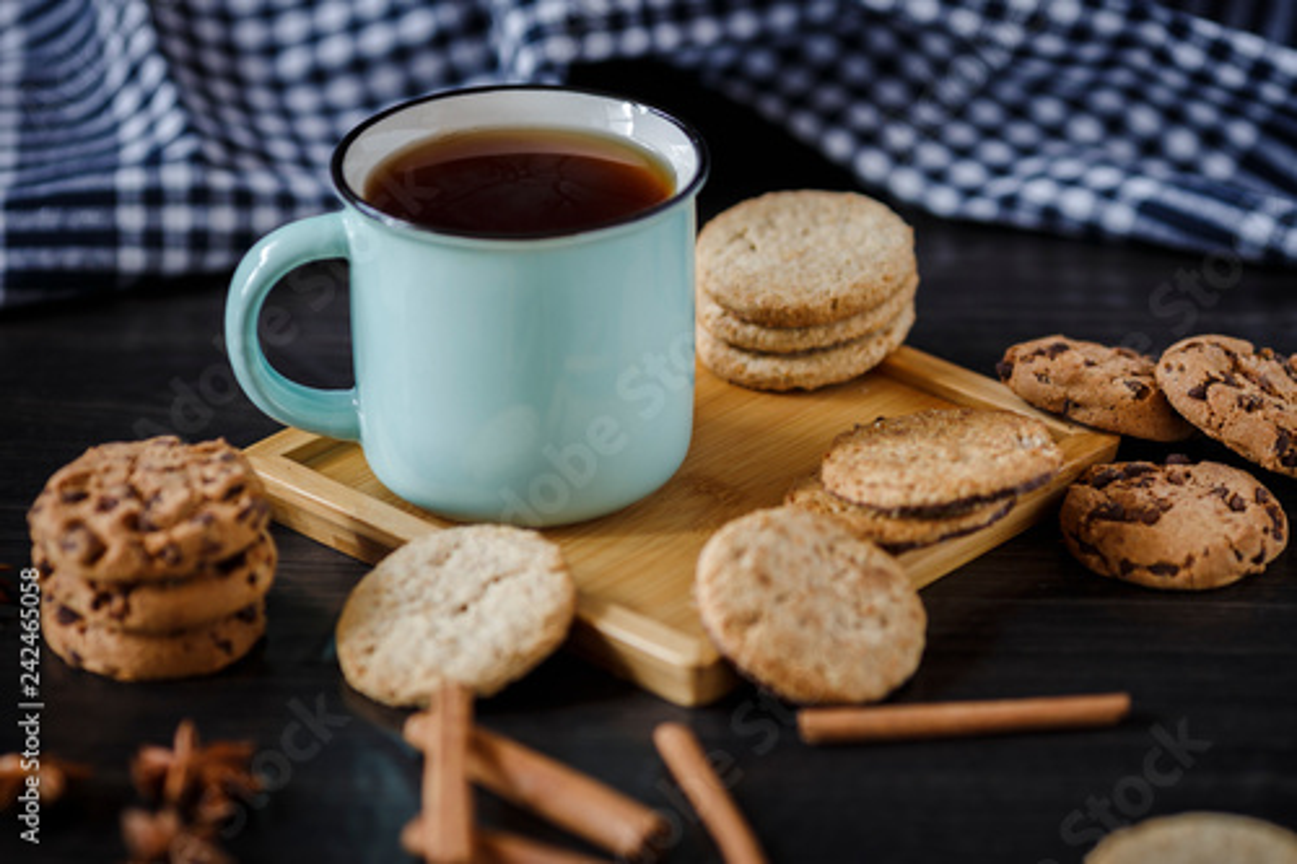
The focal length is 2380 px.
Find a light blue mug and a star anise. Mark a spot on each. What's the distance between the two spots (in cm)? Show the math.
Light blue mug: at (496, 325), depth: about 53.5 cm
Star anise: at (195, 774), depth: about 49.3 cm
Difference across the image: about 11.2 cm
Depth difference = 53.5 - 49.3 = 4.2 cm
Total distance = sqrt(difference across the image^2 + depth difference^2) = sqrt(11.2^2 + 4.2^2) = 12.0 cm
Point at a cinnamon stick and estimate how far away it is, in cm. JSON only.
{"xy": [961, 717], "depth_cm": 51.1}
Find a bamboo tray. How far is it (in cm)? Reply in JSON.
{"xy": [683, 512], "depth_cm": 57.9}
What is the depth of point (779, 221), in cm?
64.5
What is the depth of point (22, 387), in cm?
66.0
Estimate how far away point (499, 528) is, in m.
0.548
